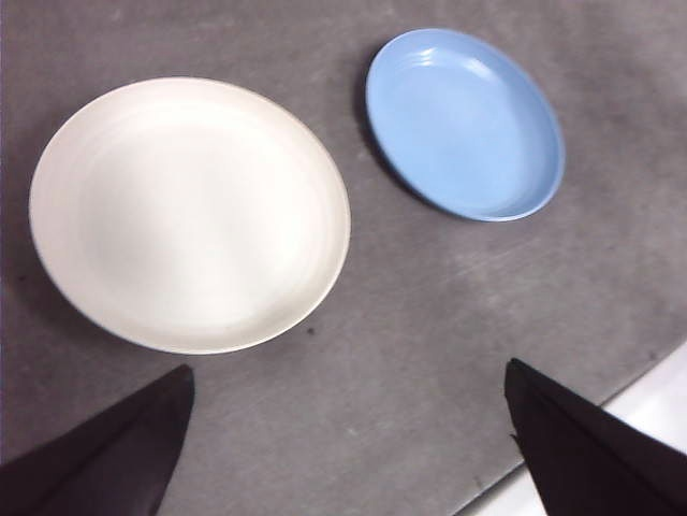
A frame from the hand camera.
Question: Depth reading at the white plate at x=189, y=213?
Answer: 346 millimeters

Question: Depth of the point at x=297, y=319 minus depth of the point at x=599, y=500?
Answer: 244 millimeters

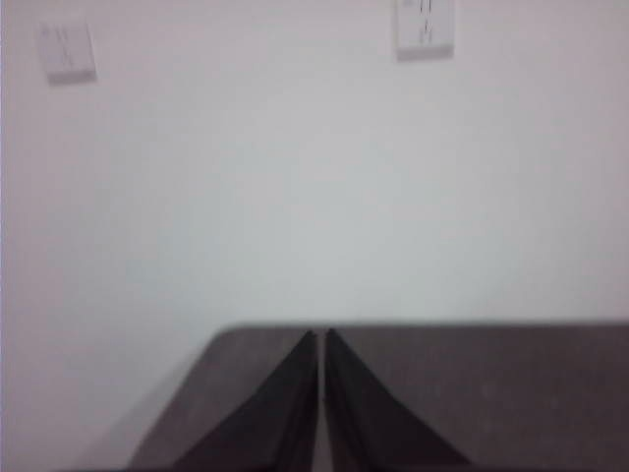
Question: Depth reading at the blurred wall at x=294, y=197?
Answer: 745 millimeters

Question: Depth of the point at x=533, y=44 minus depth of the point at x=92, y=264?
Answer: -128 millimeters

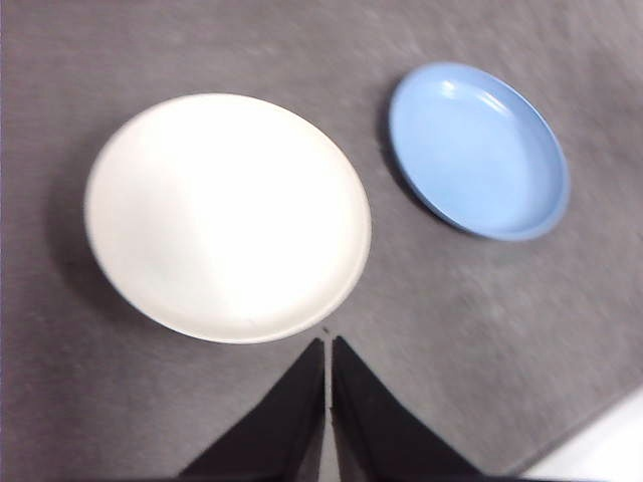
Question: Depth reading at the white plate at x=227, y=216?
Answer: 356 millimeters

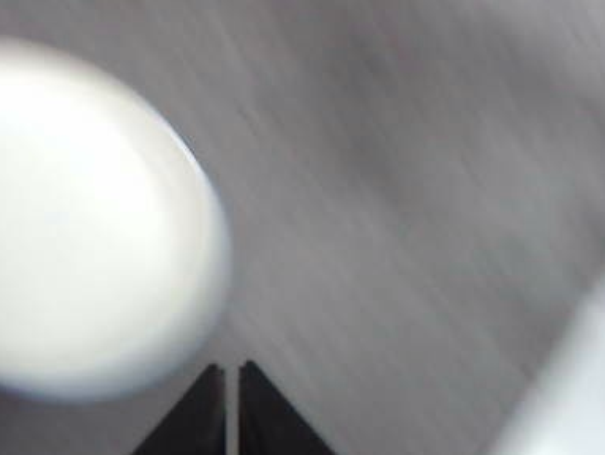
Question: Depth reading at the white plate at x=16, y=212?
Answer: 390 millimeters

